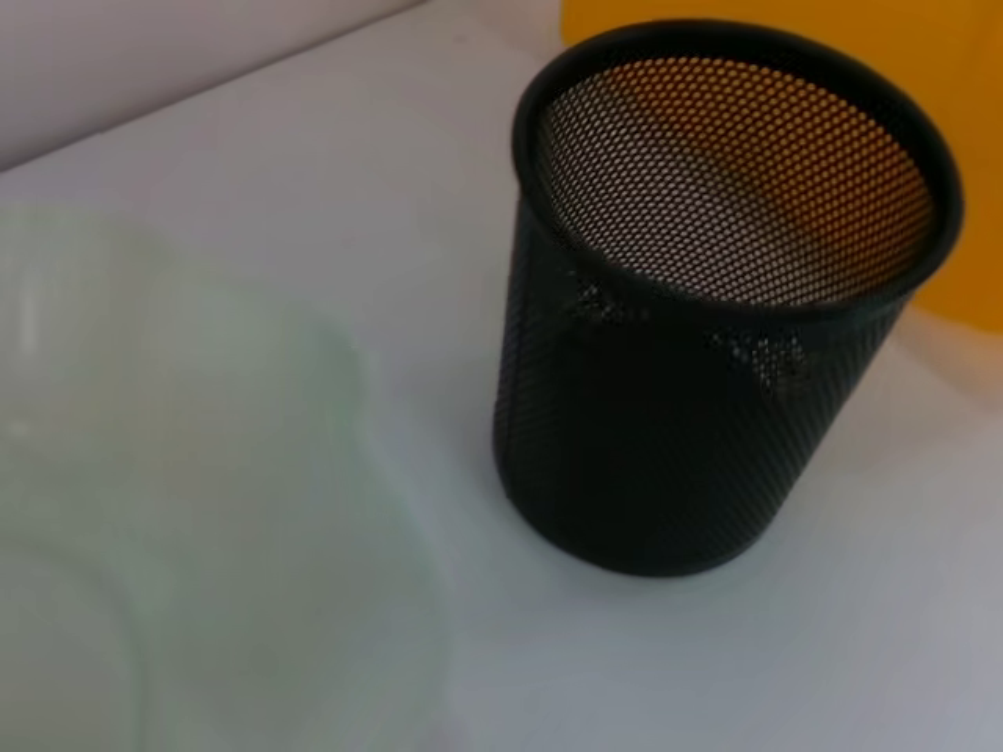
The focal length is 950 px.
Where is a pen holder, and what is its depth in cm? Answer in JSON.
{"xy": [723, 314], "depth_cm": 15.7}
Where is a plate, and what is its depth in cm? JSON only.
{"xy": [188, 516], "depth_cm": 23.6}
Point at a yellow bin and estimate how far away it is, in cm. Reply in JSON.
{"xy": [941, 49], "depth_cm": 23.5}
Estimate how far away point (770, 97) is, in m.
0.208
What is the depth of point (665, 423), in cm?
18.8
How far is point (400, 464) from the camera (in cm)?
25.0
